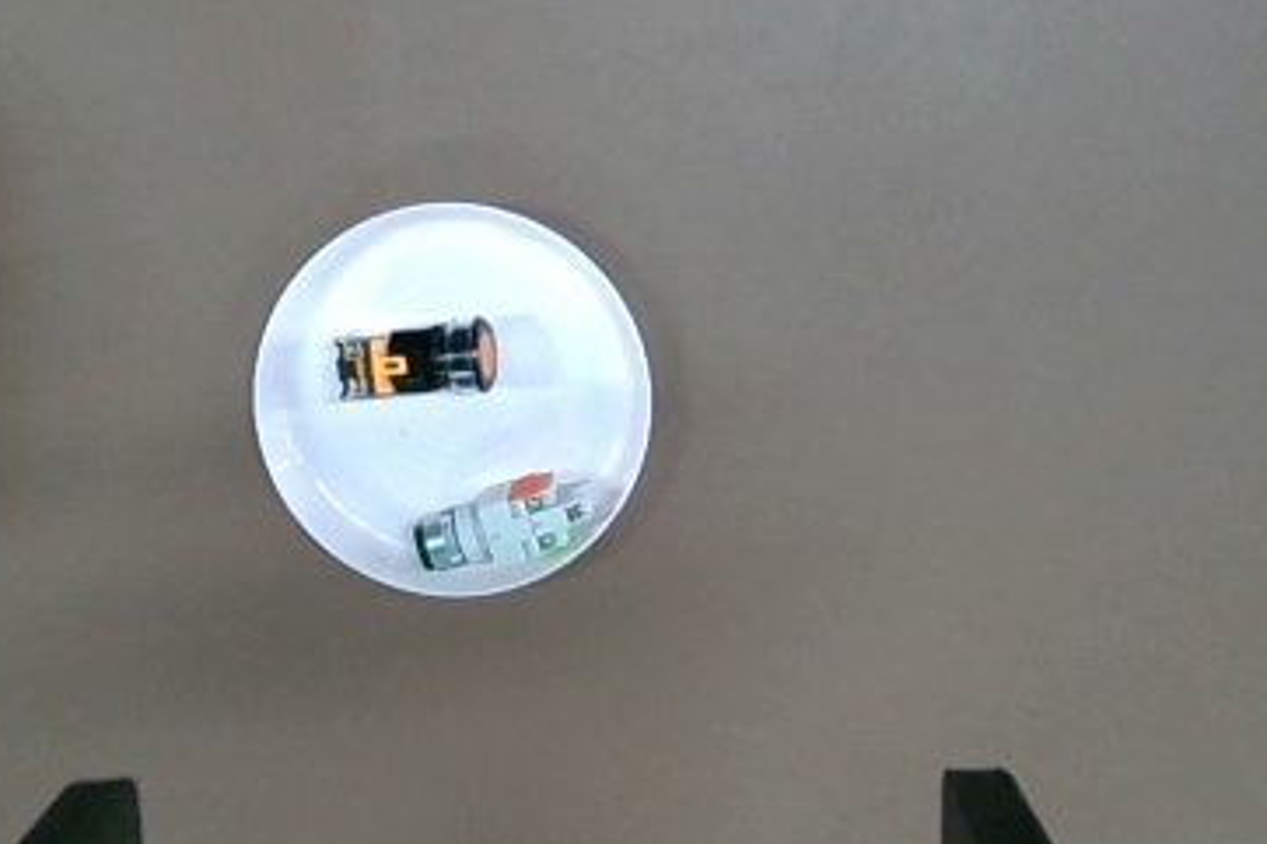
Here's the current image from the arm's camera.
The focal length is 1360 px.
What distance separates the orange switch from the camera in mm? 603mm, roughly.
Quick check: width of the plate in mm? About 186mm, judging by the image.
